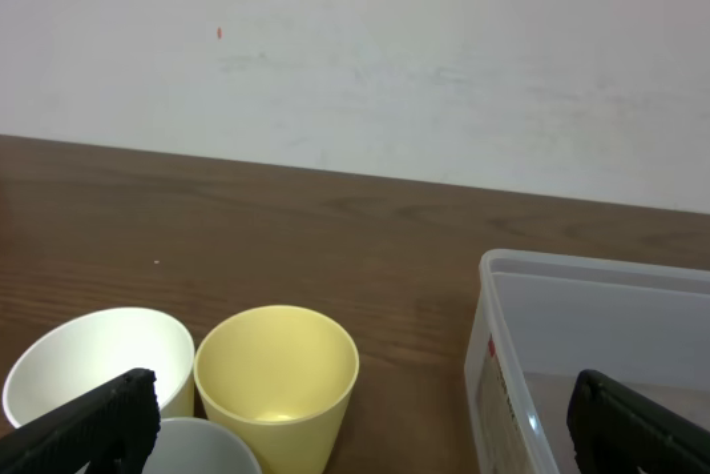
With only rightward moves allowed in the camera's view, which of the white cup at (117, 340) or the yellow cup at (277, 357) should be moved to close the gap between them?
the white cup
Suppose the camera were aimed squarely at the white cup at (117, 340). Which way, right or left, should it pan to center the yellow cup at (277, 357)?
right
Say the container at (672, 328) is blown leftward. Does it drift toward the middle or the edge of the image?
the middle
